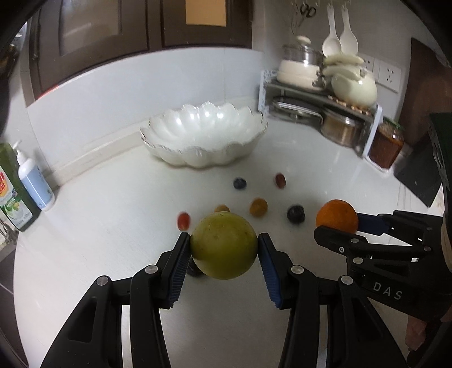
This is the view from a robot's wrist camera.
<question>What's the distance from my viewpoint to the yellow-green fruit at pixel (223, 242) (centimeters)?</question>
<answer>9.8 centimeters</answer>
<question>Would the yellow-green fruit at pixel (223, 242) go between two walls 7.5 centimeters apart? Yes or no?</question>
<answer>yes</answer>
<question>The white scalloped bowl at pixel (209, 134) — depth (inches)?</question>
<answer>17.4 inches</answer>
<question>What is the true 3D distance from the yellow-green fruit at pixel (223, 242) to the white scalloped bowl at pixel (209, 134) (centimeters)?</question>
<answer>39.1 centimeters</answer>
